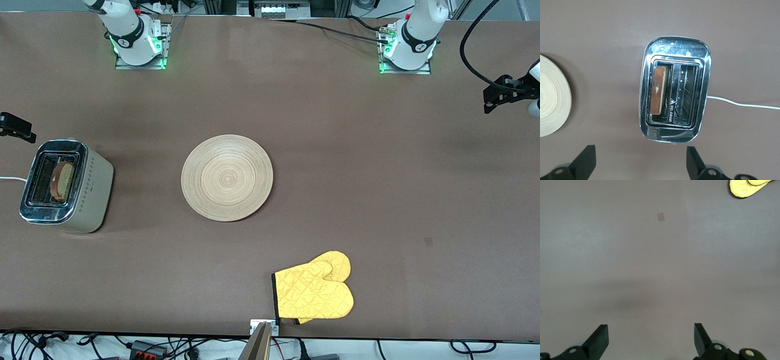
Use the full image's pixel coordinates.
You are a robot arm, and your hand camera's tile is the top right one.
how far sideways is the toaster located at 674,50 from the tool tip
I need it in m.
Just about 0.058 meters right.
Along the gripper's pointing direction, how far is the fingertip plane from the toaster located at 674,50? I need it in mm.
Roughly 186 millimeters ahead of the tips.
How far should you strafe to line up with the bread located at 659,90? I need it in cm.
Should be 2.6 centimeters right.
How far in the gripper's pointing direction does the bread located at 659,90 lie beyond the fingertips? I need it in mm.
Something like 149 millimeters.
